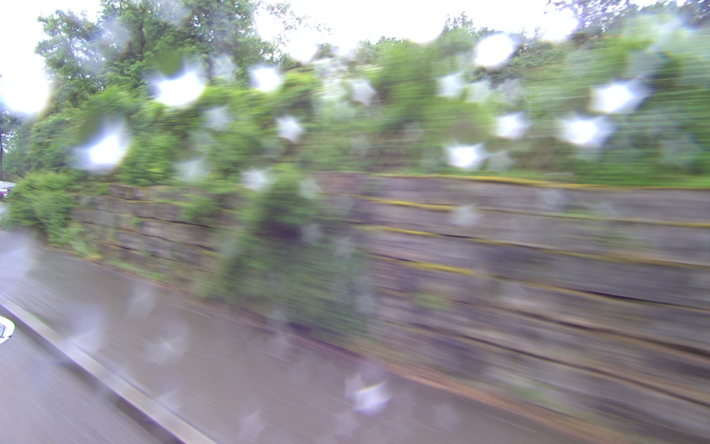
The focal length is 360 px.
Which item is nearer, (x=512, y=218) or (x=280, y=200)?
(x=512, y=218)

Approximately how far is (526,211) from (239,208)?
4.54 metres

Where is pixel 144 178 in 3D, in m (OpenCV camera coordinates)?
(-5.26, -1.28, 9.06)

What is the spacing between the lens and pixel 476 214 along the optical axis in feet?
13.8

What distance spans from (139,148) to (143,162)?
0.83 m

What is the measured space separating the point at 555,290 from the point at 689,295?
100 centimetres

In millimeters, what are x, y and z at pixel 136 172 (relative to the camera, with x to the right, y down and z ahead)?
(-5530, -1425, 9151)

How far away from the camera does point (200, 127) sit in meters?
7.72

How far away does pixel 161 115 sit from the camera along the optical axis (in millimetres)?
9830

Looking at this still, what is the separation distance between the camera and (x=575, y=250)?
11.9ft

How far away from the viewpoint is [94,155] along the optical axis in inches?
412

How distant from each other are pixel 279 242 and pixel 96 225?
21.8 feet

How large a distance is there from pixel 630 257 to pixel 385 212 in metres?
2.63

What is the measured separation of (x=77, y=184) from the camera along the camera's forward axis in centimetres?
1183

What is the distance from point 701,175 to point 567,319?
6.32 feet

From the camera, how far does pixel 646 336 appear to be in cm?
320

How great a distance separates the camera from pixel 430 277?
4.19 metres

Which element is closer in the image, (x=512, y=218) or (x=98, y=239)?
(x=512, y=218)

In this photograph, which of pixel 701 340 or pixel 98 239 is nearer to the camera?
pixel 701 340

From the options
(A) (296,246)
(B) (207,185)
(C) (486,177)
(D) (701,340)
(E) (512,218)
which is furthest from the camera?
(B) (207,185)

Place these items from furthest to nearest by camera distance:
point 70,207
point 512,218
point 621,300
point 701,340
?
1. point 70,207
2. point 512,218
3. point 621,300
4. point 701,340

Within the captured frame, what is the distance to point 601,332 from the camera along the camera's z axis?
3371 mm

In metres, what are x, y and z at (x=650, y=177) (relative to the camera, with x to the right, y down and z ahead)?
(3.20, -0.57, 3.98)
